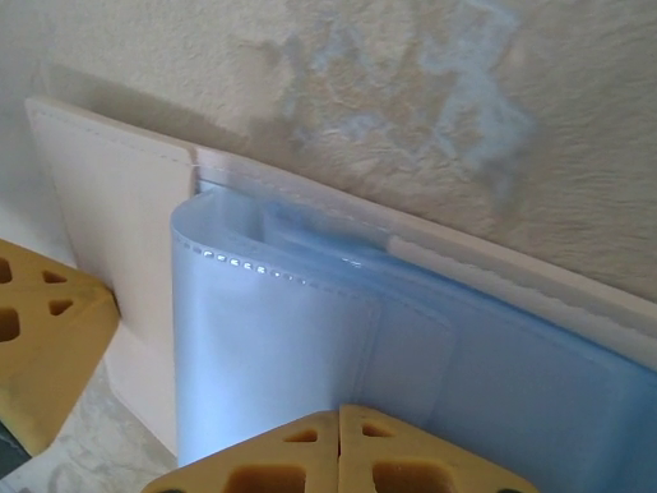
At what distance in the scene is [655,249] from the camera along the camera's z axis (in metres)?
0.06

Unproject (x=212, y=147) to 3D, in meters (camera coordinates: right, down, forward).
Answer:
(-0.023, -0.020, 0.101)

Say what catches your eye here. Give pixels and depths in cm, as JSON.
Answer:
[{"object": "blue pockets", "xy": [317, 355], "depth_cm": 8.7}]

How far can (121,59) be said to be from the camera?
0.11 m

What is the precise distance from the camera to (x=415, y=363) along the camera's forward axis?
7.9cm

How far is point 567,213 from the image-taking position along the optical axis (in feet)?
0.20

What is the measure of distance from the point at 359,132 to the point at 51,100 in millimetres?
91

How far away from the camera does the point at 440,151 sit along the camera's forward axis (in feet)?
0.23

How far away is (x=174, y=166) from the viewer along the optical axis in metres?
0.10

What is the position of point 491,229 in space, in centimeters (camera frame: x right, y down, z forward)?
(2.3, -0.2, 7.0)

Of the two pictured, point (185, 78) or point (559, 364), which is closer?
point (559, 364)

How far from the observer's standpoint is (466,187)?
70 mm

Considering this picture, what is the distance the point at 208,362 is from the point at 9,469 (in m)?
0.07

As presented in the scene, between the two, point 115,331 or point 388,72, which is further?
point 115,331

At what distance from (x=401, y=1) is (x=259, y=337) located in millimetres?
58

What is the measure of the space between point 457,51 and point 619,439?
0.05m

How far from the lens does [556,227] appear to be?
0.210 feet

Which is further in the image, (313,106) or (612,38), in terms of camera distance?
(313,106)
